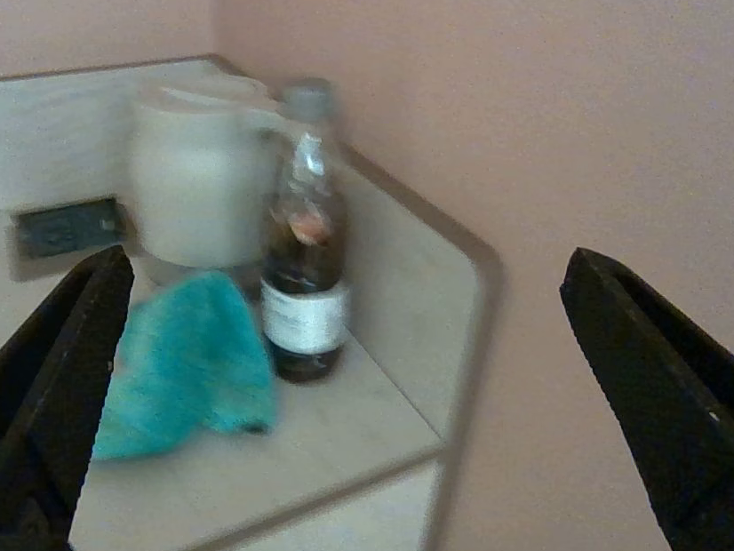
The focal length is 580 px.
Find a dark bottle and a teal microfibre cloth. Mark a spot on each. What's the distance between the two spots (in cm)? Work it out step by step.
Dark bottle: at (306, 236), depth ≈ 37.6 cm
Teal microfibre cloth: at (191, 379), depth ≈ 40.8 cm
Gap in the image plane ≈ 12.8 cm
Depth gap = 40.8 - 37.6 = 3.2 cm
Total distance = √(gap in the image plane² + depth gap²) = √(12.8² + 3.2²) = 13.2 cm
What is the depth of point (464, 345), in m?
0.37
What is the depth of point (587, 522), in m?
0.34
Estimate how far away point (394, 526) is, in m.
0.45
